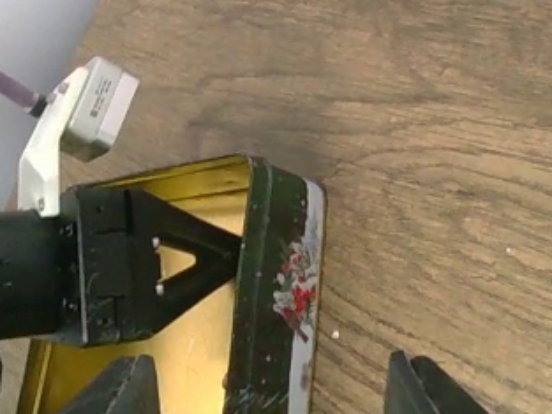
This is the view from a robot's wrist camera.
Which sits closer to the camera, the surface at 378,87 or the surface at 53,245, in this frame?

The surface at 53,245 sits closer.

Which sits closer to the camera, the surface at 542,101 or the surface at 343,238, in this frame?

The surface at 542,101 sits closer.

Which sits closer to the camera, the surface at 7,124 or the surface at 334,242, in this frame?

The surface at 334,242 sits closer.

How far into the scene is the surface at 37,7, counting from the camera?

Approximately 635 mm.

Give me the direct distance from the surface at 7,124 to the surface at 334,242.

I'd say 431 mm.

